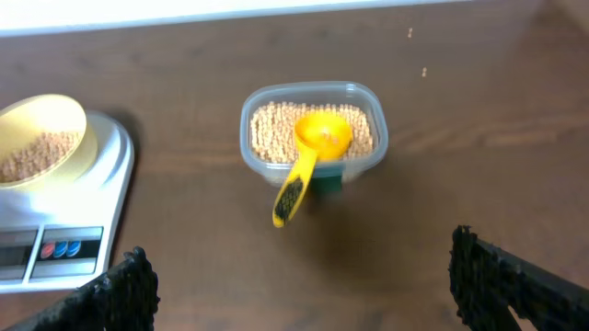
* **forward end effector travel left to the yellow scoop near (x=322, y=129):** 26 cm.
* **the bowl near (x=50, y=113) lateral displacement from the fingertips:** Left 30 cm.
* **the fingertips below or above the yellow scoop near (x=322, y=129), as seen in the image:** Below.
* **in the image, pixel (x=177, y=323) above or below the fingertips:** Below.
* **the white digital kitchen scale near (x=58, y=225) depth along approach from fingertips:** 20 cm.
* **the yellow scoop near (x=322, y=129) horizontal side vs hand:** Right.
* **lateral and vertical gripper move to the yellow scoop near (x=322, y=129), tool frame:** Right 3 cm, then down 4 cm.
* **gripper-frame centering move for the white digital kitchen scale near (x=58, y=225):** Left 26 cm, then down 13 cm.
